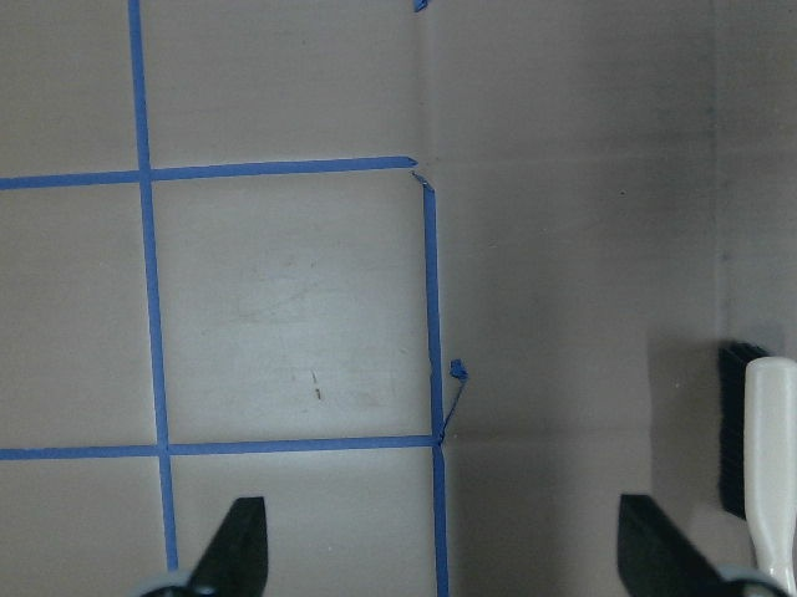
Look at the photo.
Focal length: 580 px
> What's the approach distance from the fingertips to the brush at (756,379) in centimeters? Round it. Answer in JSON.
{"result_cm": 27}
> How should I move, left or right, to get my gripper in line with the brush at (756,379)? Answer in JSON.
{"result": "right"}
